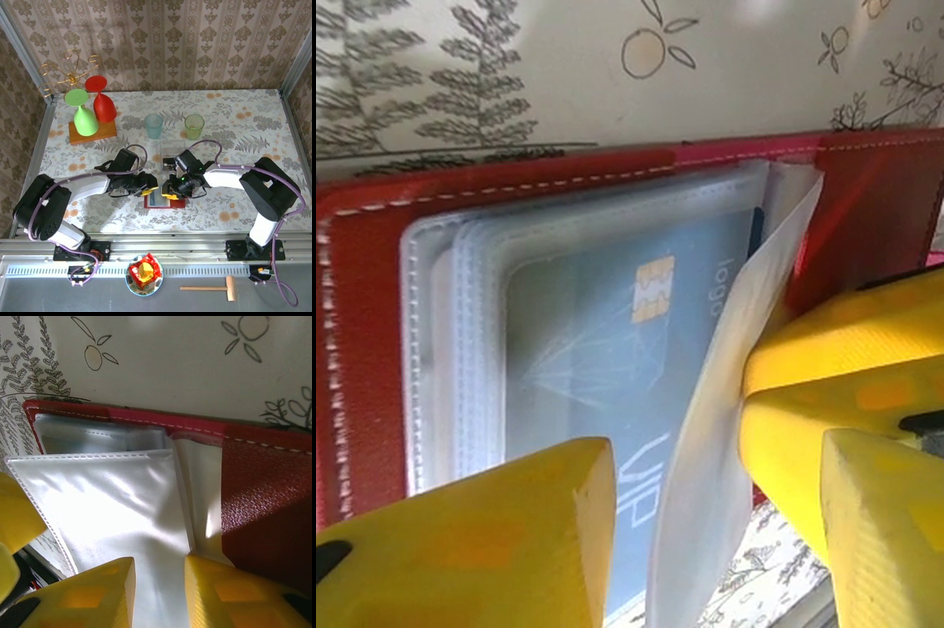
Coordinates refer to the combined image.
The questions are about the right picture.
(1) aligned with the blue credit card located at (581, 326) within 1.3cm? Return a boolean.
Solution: False
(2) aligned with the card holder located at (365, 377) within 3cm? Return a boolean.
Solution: False
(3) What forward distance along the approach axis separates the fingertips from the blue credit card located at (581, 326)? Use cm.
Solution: 1.7cm from the fingertips.
